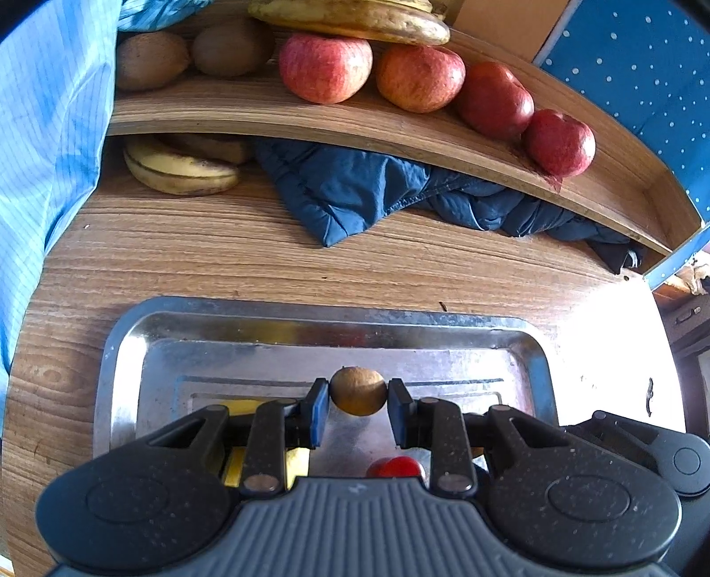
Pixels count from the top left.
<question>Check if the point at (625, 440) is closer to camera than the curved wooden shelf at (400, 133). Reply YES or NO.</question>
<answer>YES</answer>
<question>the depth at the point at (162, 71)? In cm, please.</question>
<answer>16.0 cm</answer>
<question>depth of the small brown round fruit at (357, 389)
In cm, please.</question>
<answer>14.2 cm</answer>
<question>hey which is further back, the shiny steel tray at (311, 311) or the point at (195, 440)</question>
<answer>The shiny steel tray at (311, 311)</answer>
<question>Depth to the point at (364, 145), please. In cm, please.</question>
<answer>20.6 cm</answer>
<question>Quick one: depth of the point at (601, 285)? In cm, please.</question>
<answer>30.8 cm</answer>
